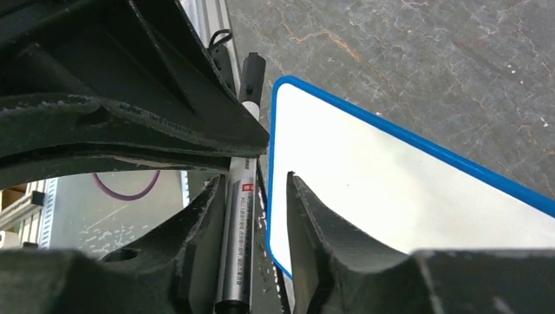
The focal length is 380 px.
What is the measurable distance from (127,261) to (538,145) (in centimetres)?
36.9

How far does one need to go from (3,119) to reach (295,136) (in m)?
0.25

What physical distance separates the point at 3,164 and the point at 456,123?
37.8cm

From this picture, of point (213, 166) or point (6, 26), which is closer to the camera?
point (6, 26)

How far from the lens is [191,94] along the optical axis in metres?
0.13

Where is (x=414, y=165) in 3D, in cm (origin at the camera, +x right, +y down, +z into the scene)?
(8.1, 0.5, 22.8)

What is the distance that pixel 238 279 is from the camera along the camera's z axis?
0.11m

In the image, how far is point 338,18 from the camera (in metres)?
0.50

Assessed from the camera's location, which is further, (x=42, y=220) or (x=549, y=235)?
(x=42, y=220)

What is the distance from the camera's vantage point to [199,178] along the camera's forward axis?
53.1 cm

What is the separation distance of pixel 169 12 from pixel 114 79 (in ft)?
0.12

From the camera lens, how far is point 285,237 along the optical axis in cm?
37.1

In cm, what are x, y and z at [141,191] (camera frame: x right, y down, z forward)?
(-21.7, 5.5, 59.2)

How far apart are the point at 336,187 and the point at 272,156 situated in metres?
0.07

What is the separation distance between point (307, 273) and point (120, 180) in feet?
2.04

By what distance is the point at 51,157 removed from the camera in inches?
3.78

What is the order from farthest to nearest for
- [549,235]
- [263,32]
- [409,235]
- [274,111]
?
[263,32] > [274,111] > [409,235] > [549,235]

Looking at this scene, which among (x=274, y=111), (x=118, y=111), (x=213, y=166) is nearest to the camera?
(x=118, y=111)

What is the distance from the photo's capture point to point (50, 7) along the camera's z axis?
3.25 inches

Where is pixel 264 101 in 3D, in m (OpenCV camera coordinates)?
(-0.018, -0.078, 0.521)

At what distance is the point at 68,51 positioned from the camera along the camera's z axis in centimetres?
9.4

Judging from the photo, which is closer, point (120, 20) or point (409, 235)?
point (120, 20)

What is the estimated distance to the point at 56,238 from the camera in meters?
0.68
